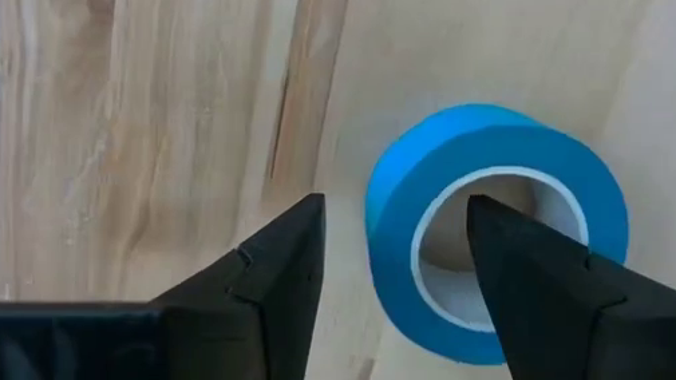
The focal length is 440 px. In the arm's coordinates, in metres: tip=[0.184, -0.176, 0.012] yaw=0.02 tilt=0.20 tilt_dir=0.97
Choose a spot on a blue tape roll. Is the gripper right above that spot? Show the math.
Blue tape roll: at (392, 213)
Where the gripper would land: (395, 218)
Offset right in the picture ~ -0.002 m
Offset up in the picture ~ 0.004 m
Picture right, in the arm's axes = (cos(yaw), sin(yaw)) = (cos(0.02), sin(0.02)) = (1.000, 0.020)
Picture up, in the arm's axes = (-sin(yaw), cos(yaw)) = (-0.020, 1.000)
Move = offset right * picture right + offset up * picture up = -0.002 * (1.000, 0.020) + 0.004 * (-0.020, 1.000) = (-0.002, 0.004) m
Target = tip + move = (0.184, -0.176) + (-0.002, 0.004) = (0.182, -0.172) m
Distance to move = sqrt((-0.002)**2 + 0.004**2) = 0.004 m
Lined up (within 0.02 m)? 0.004 < 0.02, so yes
